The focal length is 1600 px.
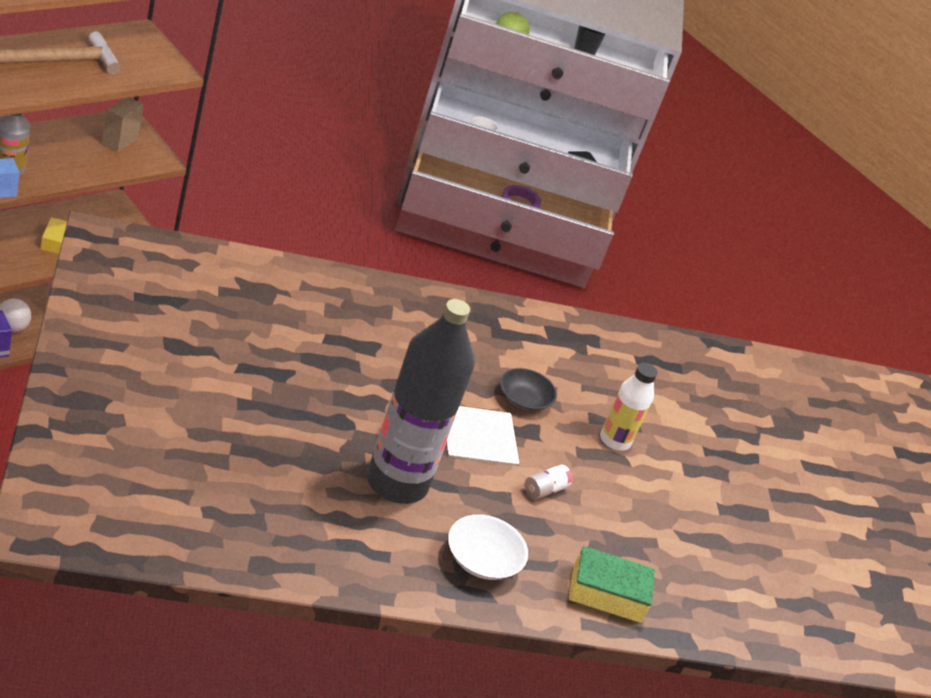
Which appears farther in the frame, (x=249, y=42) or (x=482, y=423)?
(x=249, y=42)

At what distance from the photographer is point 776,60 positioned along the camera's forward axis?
5.190 meters

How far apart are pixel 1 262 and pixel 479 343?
127.3cm

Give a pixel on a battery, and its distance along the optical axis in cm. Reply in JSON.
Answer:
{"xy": [548, 482], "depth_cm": 220.9}

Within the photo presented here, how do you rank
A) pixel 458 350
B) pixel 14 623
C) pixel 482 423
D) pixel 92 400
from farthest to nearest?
1. pixel 14 623
2. pixel 482 423
3. pixel 92 400
4. pixel 458 350

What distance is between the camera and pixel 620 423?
231.8cm

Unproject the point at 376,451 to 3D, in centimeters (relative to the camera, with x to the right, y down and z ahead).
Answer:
(-11.8, 13.6, 212.7)

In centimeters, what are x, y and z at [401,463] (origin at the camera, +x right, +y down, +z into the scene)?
(-8.3, 15.1, 209.8)

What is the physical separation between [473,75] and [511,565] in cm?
206.5

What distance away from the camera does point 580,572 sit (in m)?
2.080

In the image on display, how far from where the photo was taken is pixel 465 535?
211.4cm

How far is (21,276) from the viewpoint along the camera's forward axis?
324.3 cm

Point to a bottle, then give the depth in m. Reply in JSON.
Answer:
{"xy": [423, 408], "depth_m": 2.035}

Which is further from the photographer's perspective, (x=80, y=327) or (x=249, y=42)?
(x=249, y=42)

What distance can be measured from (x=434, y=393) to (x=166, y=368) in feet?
1.402

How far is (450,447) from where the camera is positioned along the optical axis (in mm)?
2247

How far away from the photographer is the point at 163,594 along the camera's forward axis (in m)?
1.944

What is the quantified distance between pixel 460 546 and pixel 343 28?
3.017 meters

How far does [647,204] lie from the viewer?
14.924ft
